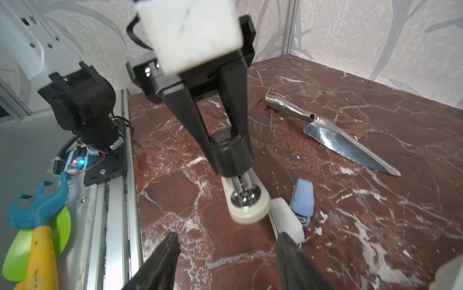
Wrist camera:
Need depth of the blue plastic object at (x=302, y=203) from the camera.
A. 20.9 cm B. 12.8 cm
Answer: A
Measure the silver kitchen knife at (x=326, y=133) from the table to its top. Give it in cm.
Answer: 2.5 cm.
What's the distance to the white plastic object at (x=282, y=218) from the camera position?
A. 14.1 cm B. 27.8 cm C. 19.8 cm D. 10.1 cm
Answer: C
